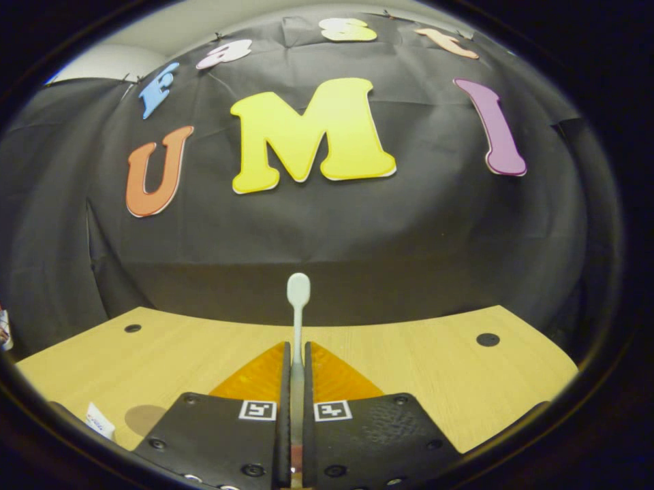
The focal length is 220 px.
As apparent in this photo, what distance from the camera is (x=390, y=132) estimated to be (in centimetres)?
38.6

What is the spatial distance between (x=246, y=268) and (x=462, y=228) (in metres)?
0.45

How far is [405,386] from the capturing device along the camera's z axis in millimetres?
228

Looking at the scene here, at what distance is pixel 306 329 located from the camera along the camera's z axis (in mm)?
417

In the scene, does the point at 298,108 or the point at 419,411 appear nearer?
the point at 419,411

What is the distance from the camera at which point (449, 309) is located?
42.7 cm

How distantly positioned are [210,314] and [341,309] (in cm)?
32.2

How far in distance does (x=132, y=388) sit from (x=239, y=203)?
17.79 inches

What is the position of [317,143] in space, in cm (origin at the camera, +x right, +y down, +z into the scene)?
(-1.1, -22.9, 40.3)

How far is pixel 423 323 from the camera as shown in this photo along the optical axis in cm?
39.5

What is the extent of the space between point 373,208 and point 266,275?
255mm

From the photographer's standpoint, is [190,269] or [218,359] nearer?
[218,359]

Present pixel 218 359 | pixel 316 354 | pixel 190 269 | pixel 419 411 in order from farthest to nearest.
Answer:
pixel 190 269, pixel 218 359, pixel 316 354, pixel 419 411

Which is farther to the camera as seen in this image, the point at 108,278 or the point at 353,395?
the point at 108,278

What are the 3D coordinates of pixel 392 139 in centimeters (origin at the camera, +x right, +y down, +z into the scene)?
(13.6, -23.7, 38.7)

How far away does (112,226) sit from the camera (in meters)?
0.48

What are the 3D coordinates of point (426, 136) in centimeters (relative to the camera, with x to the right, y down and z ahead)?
(21.0, -25.2, 37.6)

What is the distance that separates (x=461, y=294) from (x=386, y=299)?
0.584 feet

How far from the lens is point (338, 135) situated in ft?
1.30

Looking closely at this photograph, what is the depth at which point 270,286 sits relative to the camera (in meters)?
0.44

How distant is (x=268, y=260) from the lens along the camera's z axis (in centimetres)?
42.9

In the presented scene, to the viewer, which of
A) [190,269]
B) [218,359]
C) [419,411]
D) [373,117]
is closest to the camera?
[419,411]

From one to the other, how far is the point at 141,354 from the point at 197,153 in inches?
20.98
